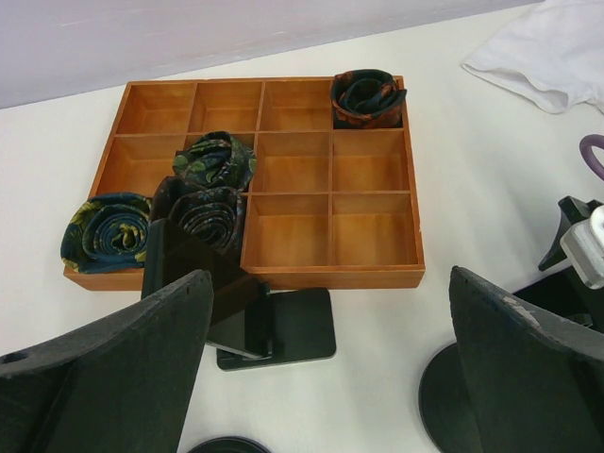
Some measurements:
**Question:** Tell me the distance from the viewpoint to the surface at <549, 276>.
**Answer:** ~397 millimeters

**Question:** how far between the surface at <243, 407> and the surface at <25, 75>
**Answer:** ~524 millimeters

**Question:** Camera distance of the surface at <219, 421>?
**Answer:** ~373 millimeters

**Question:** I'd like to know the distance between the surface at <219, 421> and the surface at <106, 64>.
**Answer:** ~493 millimeters

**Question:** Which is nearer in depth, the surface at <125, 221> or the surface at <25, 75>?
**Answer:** The surface at <125, 221>

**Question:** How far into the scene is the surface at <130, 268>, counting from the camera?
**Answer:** ~403 millimeters

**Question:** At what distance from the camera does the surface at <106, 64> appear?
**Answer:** ~584 millimeters

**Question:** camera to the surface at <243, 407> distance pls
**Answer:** ~377 millimeters

